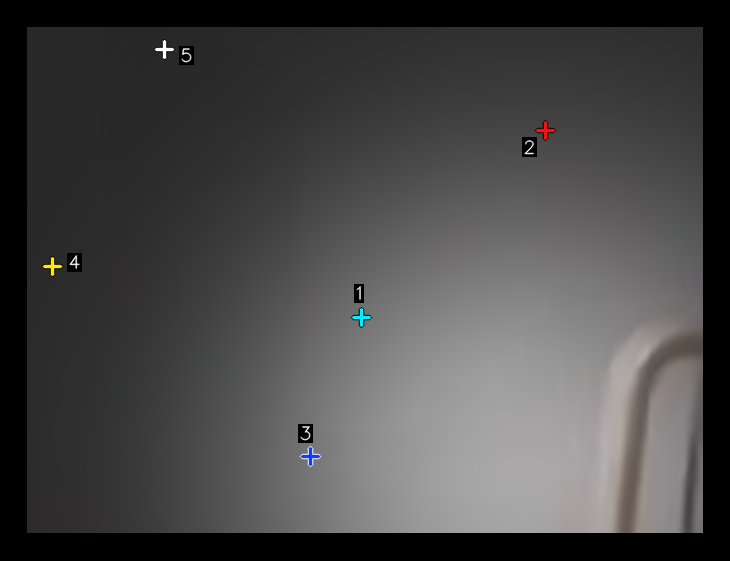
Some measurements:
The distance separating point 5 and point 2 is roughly 20.0 cm.
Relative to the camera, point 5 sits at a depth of 58.0 cm.
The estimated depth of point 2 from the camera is 58.2 cm.
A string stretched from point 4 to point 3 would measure 16.2 cm.
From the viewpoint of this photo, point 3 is 55.4 cm away.
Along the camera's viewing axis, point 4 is 56.1 cm out.
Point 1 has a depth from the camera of 56.5 cm.
